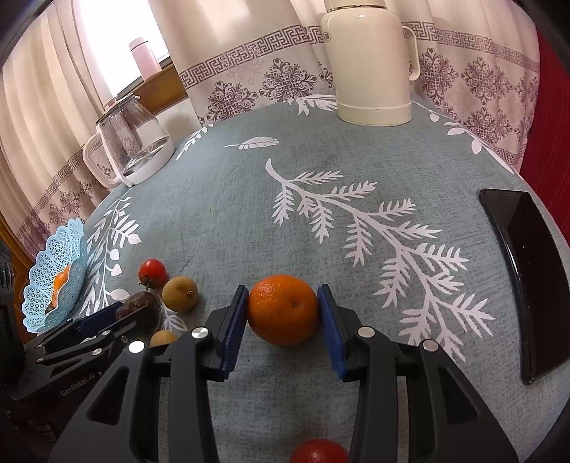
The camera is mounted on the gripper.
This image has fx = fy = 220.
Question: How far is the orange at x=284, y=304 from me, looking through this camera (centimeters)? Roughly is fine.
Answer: 10 centimeters

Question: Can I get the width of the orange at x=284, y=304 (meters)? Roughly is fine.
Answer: 0.04 meters

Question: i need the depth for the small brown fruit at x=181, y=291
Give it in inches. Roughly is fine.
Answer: 6 inches

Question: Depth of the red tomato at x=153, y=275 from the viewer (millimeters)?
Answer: 167 millimeters

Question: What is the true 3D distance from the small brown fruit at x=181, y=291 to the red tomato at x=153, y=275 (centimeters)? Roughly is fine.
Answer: 5 centimeters

